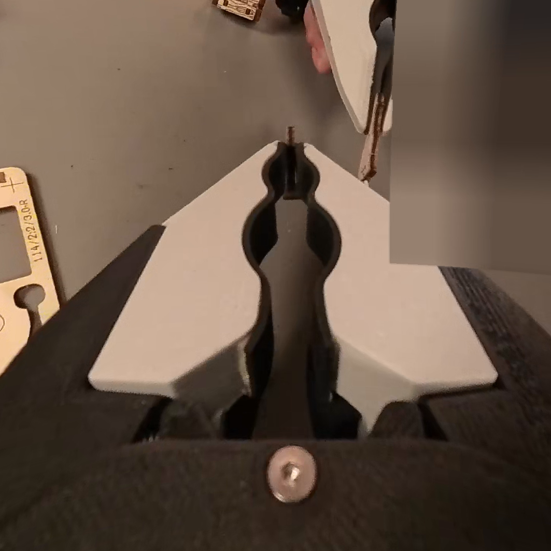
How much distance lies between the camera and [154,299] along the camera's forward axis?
0.267 feet

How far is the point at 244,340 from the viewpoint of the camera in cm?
7.4

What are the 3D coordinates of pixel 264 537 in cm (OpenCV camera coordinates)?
(-0.1, 2.7, 5.2)

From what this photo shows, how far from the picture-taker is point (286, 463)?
5.8cm

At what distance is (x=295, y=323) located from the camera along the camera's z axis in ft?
0.560

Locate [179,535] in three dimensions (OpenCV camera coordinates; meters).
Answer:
(-0.010, 0.027, 0.053)

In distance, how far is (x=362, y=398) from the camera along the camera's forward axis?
7.7 cm

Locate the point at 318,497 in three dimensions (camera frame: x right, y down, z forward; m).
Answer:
(0.005, 0.025, 0.055)

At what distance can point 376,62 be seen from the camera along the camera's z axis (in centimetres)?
13.2

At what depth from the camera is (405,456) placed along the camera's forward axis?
5.7cm

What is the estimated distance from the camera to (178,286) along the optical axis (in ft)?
0.274

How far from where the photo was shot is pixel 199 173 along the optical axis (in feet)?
0.574
